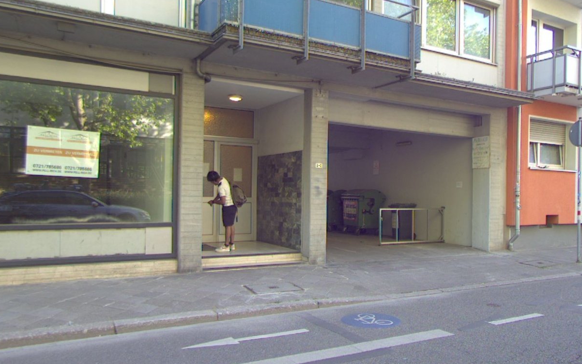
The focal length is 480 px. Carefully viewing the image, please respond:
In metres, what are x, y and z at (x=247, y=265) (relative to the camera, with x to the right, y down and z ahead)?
(-0.79, 1.47, 8.69)

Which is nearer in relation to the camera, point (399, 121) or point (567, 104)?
point (399, 121)

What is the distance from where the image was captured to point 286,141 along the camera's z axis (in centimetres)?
1027

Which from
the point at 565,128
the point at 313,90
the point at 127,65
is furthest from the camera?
the point at 565,128

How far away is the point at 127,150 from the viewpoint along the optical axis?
12.4 m

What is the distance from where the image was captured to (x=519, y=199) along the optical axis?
1227 centimetres

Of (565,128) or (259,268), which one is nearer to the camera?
(259,268)

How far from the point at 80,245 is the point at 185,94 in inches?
115

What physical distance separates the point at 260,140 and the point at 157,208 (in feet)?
10.9

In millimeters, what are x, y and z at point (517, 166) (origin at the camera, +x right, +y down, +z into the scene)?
(5919, -404, 12231)

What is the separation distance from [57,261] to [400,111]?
7.79 metres

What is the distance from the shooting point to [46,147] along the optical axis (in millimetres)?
7403

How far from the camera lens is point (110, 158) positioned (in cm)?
1557

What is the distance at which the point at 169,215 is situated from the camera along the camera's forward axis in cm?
826

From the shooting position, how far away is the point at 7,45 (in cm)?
715

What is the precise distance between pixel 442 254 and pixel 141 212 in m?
6.84

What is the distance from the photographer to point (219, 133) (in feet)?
36.7

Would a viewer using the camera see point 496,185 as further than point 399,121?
Yes

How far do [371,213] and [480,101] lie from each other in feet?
16.9

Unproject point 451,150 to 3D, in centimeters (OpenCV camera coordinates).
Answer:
(450, -84, 1316)

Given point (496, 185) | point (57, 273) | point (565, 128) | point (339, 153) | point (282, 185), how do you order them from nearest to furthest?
point (57, 273) < point (282, 185) < point (565, 128) < point (496, 185) < point (339, 153)

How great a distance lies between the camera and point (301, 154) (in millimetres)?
9587

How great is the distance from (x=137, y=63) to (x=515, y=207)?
9691mm
